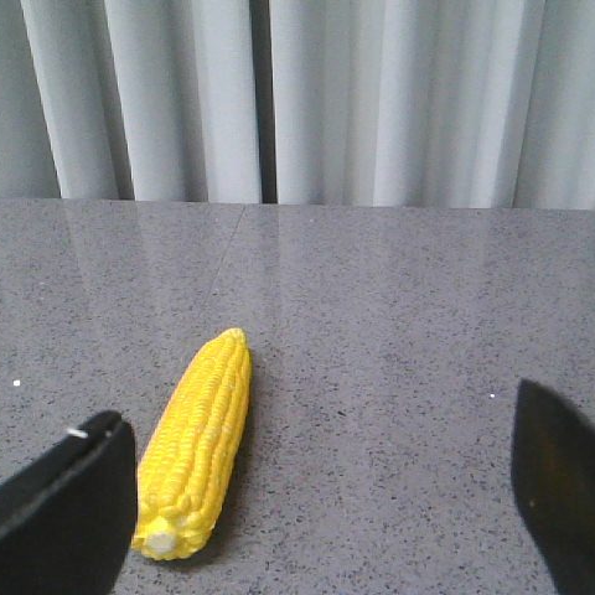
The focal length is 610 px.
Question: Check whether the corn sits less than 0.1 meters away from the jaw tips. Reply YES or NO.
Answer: NO.

